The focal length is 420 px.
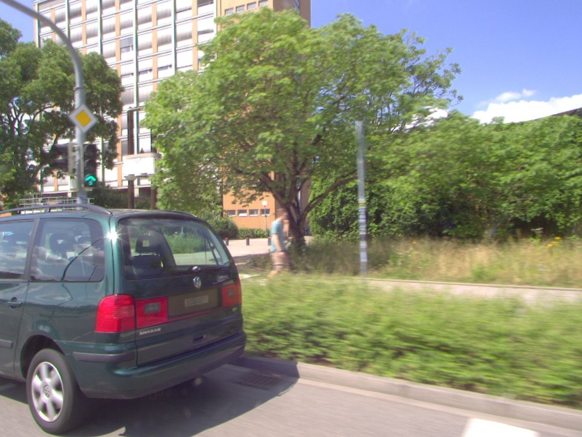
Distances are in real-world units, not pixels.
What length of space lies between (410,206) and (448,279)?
10003mm

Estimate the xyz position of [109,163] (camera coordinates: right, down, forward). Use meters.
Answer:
(-19.48, -5.61, 43.70)

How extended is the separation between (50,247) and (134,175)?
1279 inches

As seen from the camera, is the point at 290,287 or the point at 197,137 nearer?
the point at 290,287

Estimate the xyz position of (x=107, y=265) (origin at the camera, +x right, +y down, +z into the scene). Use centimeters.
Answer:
(-163, 40, 360)

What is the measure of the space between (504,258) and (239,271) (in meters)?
9.62

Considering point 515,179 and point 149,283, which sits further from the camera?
point 515,179

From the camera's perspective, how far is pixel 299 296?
5.48m

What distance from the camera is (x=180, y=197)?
13346 millimetres

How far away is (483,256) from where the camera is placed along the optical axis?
1057 centimetres

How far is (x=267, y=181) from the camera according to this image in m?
15.4

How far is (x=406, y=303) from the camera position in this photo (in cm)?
534

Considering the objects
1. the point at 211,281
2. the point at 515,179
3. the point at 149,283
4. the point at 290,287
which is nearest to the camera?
the point at 149,283

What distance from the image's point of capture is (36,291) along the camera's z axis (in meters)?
3.10

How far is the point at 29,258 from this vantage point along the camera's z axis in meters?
4.12

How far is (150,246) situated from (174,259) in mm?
1522

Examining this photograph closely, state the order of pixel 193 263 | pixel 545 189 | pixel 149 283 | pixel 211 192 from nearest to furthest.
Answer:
pixel 149 283
pixel 193 263
pixel 545 189
pixel 211 192

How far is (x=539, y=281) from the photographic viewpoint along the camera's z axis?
9.59 m

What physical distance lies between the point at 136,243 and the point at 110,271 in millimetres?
995

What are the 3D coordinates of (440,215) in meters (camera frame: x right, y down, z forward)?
(6.57, -0.10, 19.08)

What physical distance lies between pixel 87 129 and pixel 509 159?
14780 millimetres

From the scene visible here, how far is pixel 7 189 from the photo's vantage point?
33.9 meters

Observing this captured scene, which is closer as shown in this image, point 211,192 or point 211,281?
point 211,281
